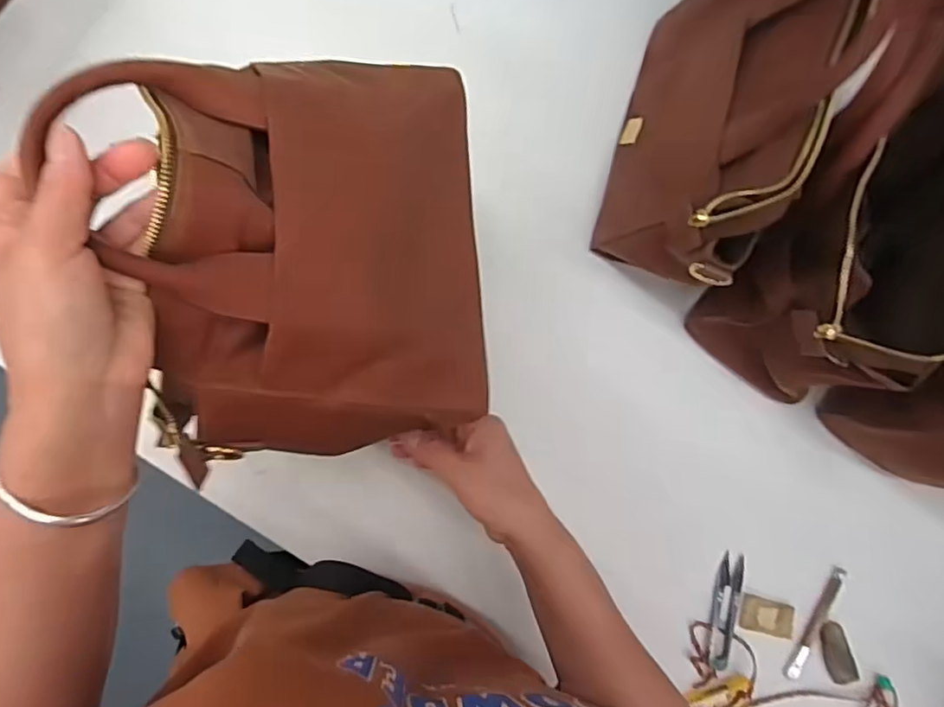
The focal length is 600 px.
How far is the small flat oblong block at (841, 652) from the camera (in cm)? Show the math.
Edge pixels: (825, 622), (848, 685)
Real size parallel to the image plane ≈ 6.0 cm
Size in pixels = sqrt((848 - 825)^2 + (685 - 622)^2) = 67 px
Depth = focal length * real size / size in pixels = 600 * 6.0 / 67 = 53.7 cm
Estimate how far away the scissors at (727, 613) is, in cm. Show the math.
Edge pixels: (731, 555), (713, 673)
Real size parallel to the image plane ≈ 10.9 cm
Size in pixels = sqrt((731 - 713)^2 + (673 - 555)^2) = 119 px
Depth = focal length * real size / size in pixels = 600 * 10.9 / 119 = 55.0 cm
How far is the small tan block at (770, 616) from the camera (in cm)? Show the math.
Edge pixels: (739, 610), (793, 622)
Real size parallel to the image plane ≈ 5.1 cm
Size in pixels = sqrt((793 - 739)^2 + (622 - 610)^2) = 55 px
Depth = focal length * real size / size in pixels = 600 * 5.1 / 55 = 55.6 cm
